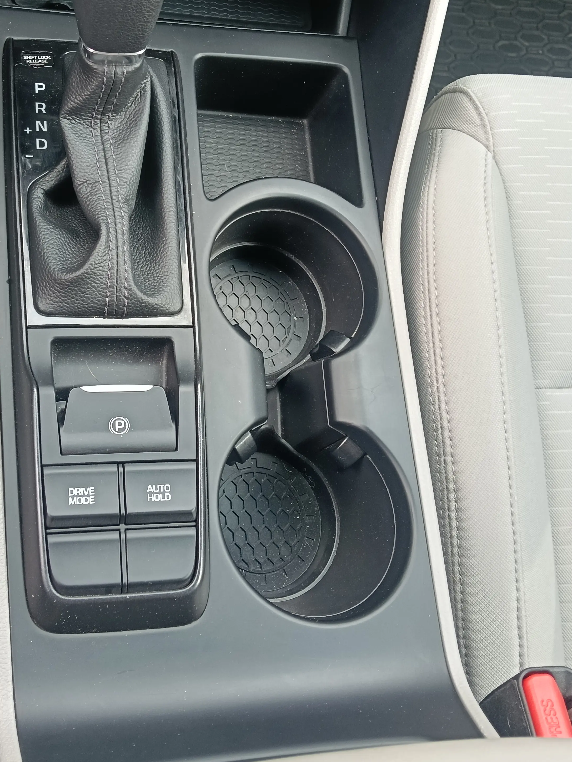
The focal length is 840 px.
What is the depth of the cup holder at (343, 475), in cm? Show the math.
Edge pixels: (271, 203), (330, 620)
Actual span ≈ 21.0 cm
Span in the image = √((330 − 271)² + (620 − 203)²) = 421 px
Distance = focal length × actual span ÷ span in the image = 840 × 21.0 ÷ 421 = 41.9 cm
